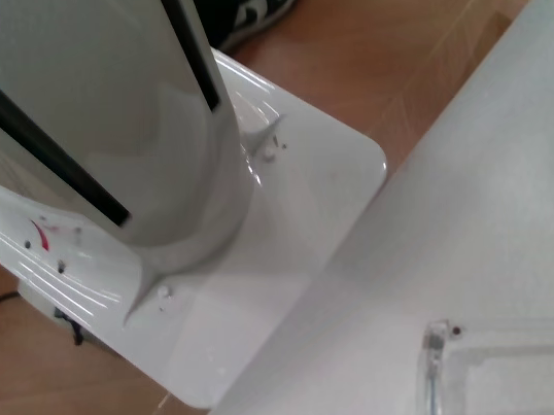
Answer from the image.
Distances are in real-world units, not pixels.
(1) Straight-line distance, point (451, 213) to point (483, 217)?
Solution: 1.4 cm
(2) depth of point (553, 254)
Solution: 27.2 cm
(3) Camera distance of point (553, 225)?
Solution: 27.6 cm
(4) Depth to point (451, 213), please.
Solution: 28.4 cm
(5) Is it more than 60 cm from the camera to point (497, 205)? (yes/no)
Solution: No
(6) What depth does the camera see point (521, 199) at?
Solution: 28.2 cm
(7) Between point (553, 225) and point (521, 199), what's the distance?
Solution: 1.8 cm
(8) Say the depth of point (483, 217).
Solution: 28.1 cm
